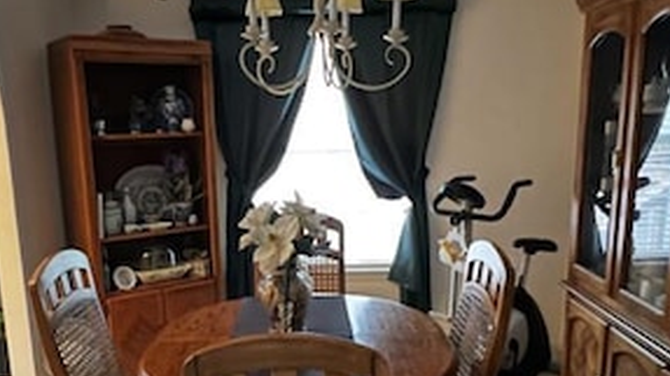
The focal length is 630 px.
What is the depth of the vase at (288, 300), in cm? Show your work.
Opposite edges: (293, 257), (293, 333)
Real size ≈ 25.1 cm
Apparent size = 333 - 257 = 76 px
Depth = focal length * real size / apparent size = 630 * 25.1 / 76 = 208.1 cm
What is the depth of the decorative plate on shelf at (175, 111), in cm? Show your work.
Opposite edges: (171, 83), (171, 132)
Real size ≈ 27.2 cm
Apparent size = 132 - 83 = 49 px
Depth = focal length * real size / apparent size = 630 * 27.2 / 49 = 349.7 cm
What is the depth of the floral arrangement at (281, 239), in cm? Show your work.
Opposite edges: (252, 264), (315, 209)
Real size ≈ 26.5 cm
Apparent size = sqrt((315 - 252)^2 + (264 - 209)^2) = 84 px
Depth = focal length * real size / apparent size = 630 * 26.5 / 84 = 198.8 cm
